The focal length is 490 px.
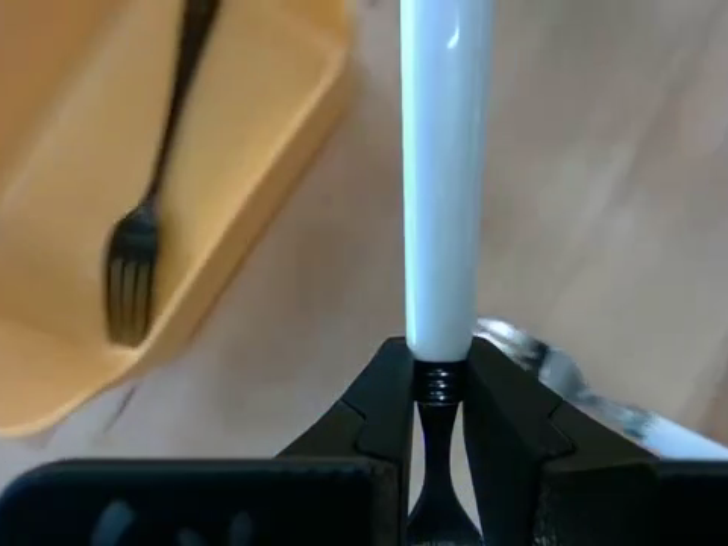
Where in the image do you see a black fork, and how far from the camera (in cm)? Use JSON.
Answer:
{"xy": [150, 197], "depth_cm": 23.1}

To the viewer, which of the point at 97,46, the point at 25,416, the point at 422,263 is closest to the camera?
the point at 422,263

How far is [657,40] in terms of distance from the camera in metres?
0.209

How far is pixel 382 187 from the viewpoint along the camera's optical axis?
21.9 centimetres

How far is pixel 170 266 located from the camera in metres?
0.226

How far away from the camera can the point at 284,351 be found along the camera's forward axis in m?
0.218

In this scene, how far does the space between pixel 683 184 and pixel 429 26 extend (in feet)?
0.587

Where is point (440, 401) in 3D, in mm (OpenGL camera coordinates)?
(15, -25, -94)

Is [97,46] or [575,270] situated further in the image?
[97,46]

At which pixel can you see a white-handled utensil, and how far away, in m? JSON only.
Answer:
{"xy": [442, 167], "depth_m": 0.083}

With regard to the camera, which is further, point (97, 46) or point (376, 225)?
point (97, 46)

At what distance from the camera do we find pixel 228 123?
23.2 centimetres

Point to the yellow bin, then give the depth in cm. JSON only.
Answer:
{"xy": [88, 241], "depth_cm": 23.3}

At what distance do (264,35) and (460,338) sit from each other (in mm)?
199

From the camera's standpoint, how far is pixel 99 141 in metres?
0.239

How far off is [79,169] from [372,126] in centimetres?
13.9

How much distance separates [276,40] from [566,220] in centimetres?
15.7

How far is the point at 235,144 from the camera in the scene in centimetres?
23.1

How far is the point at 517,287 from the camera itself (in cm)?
20.6

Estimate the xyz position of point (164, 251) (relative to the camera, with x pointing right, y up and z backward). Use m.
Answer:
(-0.090, 0.010, -0.228)
